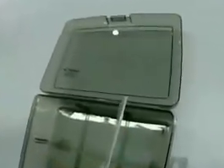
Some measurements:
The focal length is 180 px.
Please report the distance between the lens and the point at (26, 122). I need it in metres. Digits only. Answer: 0.255
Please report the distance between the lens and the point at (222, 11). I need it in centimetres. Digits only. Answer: 21.0
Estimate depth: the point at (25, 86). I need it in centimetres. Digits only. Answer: 28.1
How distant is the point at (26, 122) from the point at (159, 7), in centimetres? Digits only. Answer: 27.1
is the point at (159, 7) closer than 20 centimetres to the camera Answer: No.
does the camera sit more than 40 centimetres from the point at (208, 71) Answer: No.
